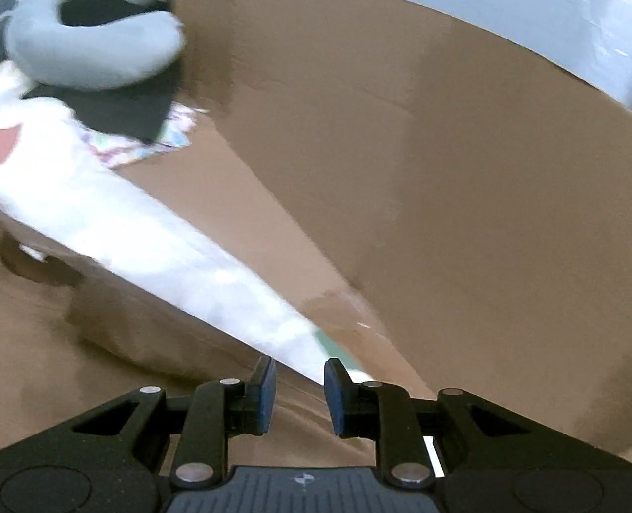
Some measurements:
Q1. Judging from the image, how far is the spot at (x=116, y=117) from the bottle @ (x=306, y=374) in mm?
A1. no bottle visible

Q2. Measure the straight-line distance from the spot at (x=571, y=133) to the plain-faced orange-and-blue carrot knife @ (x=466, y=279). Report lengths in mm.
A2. can't see any plain-faced orange-and-blue carrot knife

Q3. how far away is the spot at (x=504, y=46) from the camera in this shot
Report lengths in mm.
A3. 144

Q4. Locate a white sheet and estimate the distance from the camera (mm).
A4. (x=191, y=260), 264 millimeters

